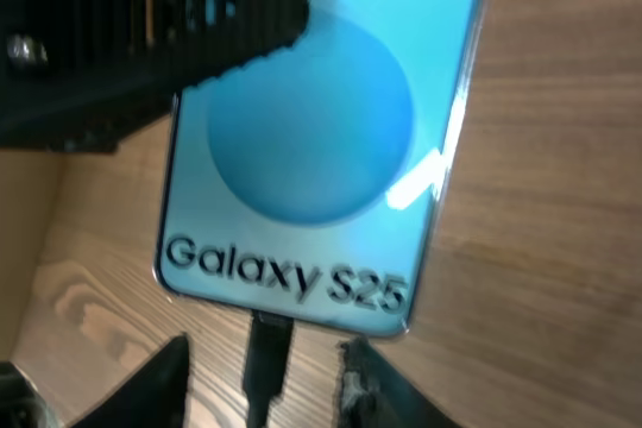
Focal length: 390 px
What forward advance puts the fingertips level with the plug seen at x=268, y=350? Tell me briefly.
Roughly 0.5 inches.
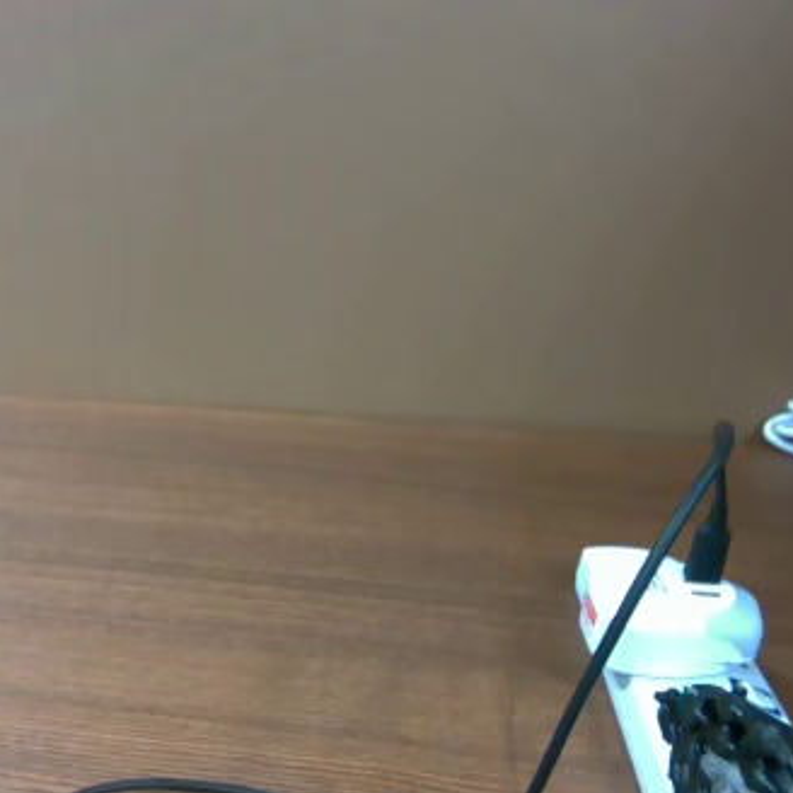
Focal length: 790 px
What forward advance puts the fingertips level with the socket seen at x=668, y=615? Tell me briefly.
Roughly 7.7 inches.
